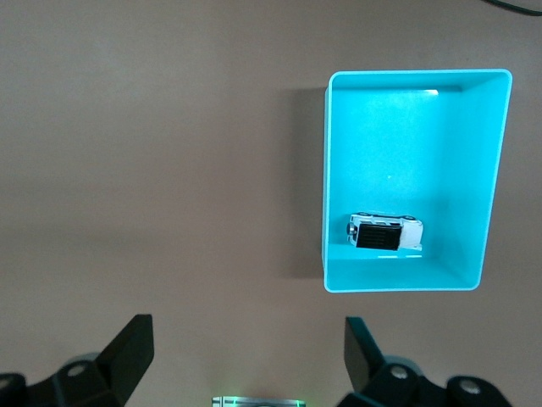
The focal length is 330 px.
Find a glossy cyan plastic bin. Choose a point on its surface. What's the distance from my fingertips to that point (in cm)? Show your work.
Where the fingertips would meet: pixel (251, 324), depth ≈ 16.4 cm
Glossy cyan plastic bin: pixel (412, 142), depth ≈ 54.8 cm
Forward = object depth - fingertip depth = 54.8 - 16.4 = 38.4 cm
Right of the fingertips ≈ 24.6 cm
Down from the fingertips ≈ -16.5 cm
Straight-line distance = sqrt(forward^2 + right^2 + down^2) = sqrt(38.4^2 + 24.6^2 + (-16.5)^2) = 48.5 cm
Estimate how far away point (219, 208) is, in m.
0.580
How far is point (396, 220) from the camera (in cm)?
55.6
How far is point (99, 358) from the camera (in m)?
0.115
